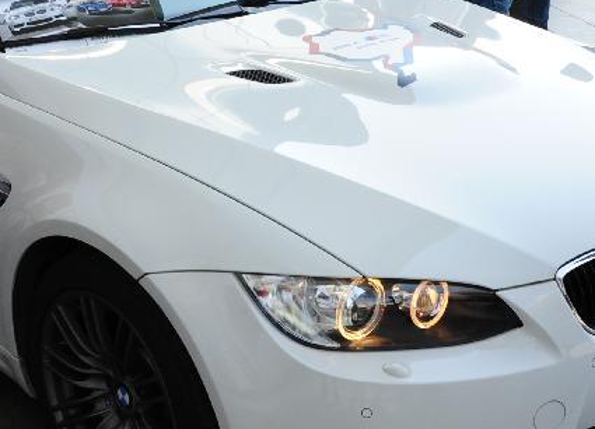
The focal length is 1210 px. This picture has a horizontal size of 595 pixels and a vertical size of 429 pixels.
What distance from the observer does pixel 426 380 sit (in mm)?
2268

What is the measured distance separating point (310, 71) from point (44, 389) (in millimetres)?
1019

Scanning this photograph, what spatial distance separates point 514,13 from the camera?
20.0ft

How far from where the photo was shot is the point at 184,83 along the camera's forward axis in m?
2.90

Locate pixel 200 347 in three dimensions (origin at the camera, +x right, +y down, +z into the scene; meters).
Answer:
(-0.19, 0.26, 2.35)

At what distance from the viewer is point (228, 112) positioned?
275 centimetres

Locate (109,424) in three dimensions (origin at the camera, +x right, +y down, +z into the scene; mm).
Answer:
(-430, 482, 2777)

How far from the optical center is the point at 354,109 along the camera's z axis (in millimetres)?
2809

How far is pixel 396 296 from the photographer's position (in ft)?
7.62

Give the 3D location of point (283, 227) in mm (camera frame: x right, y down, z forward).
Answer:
(-28, 24, 2371)

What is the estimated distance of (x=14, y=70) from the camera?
9.86ft

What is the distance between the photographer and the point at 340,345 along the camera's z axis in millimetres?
2294

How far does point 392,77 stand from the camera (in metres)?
3.01
